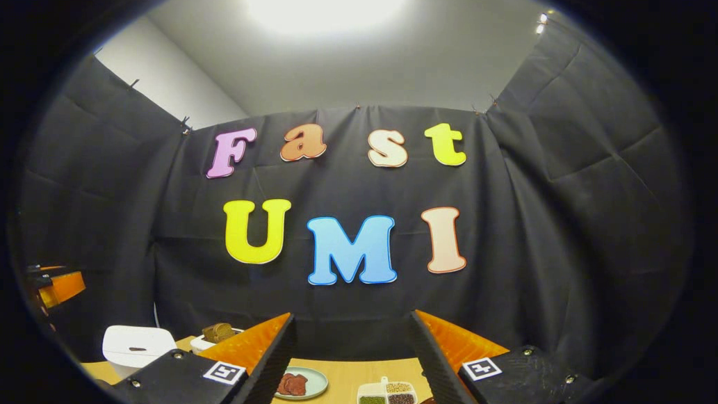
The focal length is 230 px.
Find the depth of the spot at column 244, row 204.
(A) 0.9 m (B) 0.6 m
A

What is the distance between the spot at column 356, row 93 and the spot at column 331, row 98, measured point to point?
(A) 0.2 m (B) 0.3 m
B

What's the depth of the spot at column 312, row 87 in this frame?
(A) 2.2 m (B) 3.3 m
A

Depth comparison between the spot at column 361, row 146 and the spot at column 240, row 99: which is farther?
(A) the spot at column 361, row 146 (B) the spot at column 240, row 99
B

how much farther is the spot at column 356, row 93 compared to the spot at column 210, row 249
(A) 4.3 m (B) 2.5 m (C) 7.5 m (D) 1.4 m
D

camera to the spot at column 331, row 98 distance pls
(A) 0.9 m (B) 2.4 m (C) 1.5 m
B

